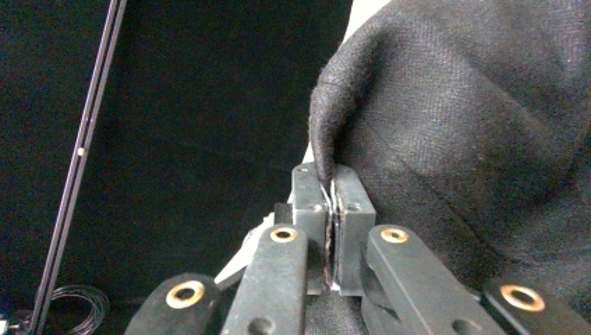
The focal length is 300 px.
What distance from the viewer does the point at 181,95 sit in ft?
3.655

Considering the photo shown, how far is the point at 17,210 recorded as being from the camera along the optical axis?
98.4cm

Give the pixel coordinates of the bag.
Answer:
(452, 140)

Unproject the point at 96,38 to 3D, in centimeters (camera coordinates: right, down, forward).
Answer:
(-61.6, -40.0, 93.4)

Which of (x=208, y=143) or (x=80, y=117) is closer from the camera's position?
(x=80, y=117)

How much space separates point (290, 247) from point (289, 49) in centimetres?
125.6

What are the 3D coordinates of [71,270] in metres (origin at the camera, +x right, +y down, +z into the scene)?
(-0.855, 0.394, 1.152)

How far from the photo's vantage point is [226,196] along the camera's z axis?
4.350ft

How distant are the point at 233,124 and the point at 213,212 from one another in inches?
15.64

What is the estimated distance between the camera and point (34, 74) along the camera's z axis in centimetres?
89.8

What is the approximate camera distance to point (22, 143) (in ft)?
3.069

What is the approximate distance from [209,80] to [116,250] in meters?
0.771

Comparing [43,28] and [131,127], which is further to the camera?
[131,127]

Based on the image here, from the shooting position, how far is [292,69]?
1257 mm

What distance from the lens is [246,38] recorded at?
114.1cm

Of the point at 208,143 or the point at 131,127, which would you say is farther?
the point at 208,143

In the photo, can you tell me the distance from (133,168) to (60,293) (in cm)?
55.8

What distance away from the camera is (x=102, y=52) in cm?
94.2
